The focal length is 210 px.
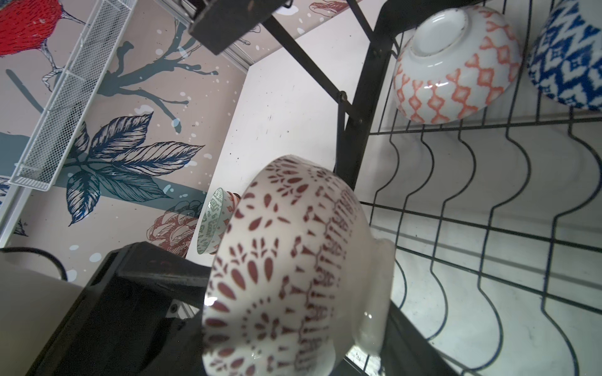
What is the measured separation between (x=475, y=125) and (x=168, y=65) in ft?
2.474

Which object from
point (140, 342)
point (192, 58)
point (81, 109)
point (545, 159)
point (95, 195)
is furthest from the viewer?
point (192, 58)

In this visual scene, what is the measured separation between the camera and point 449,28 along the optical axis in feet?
0.648

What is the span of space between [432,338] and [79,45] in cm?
79.2

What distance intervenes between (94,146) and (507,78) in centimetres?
79.9

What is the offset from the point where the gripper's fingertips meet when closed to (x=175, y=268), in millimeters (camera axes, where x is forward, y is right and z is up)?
(29, -74, 5)

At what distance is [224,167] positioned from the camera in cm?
64.7

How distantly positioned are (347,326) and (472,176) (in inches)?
7.77

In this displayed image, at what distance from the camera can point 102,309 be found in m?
0.115

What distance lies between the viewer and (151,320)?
0.450 feet

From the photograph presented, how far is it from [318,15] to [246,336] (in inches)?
25.14

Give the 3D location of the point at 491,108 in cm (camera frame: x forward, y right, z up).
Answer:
(20.8, 19.0, 7.1)

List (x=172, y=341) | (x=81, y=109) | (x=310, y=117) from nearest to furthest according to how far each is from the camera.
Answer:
(x=172, y=341) → (x=310, y=117) → (x=81, y=109)

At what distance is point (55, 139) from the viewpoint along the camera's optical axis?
0.461 metres

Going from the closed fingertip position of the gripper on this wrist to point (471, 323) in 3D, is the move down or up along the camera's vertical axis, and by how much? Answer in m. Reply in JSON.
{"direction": "down", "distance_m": 0.056}

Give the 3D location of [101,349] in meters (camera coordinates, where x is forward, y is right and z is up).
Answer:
(0.111, -0.104, -0.080)

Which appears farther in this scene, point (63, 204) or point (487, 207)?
point (63, 204)

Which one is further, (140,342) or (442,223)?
(442,223)

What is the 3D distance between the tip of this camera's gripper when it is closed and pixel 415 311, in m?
0.170

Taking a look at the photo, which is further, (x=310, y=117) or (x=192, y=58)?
(x=192, y=58)

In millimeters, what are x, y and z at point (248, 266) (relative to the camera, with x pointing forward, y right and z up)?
(71, -17, -25)

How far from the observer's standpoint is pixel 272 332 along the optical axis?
0.230ft

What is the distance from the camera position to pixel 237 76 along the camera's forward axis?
0.773 m

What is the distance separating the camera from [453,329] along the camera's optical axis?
0.597ft

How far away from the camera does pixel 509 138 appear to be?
18.9 centimetres

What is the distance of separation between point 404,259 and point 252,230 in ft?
0.678

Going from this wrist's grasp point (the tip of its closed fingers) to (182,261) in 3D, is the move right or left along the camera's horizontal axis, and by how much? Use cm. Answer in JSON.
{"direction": "left", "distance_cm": 7.1}
